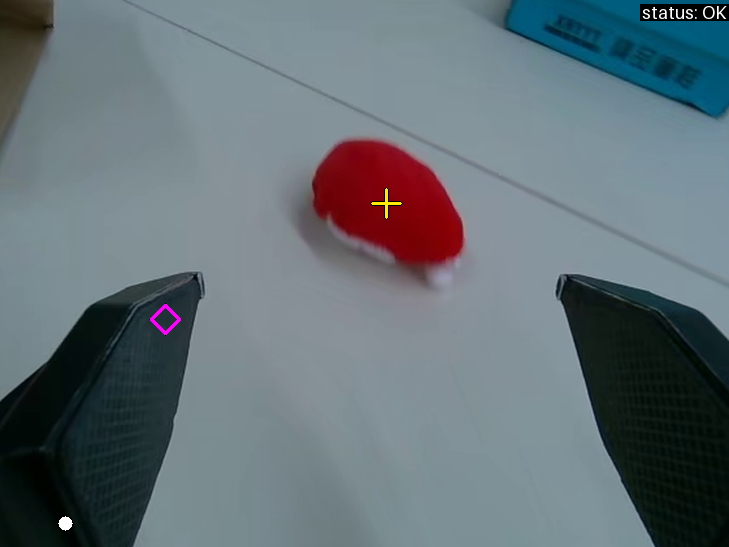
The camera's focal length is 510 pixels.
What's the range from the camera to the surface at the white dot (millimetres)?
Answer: 57
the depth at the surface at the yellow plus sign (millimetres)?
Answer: 203
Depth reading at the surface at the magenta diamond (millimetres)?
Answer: 81
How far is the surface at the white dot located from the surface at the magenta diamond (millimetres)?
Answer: 32
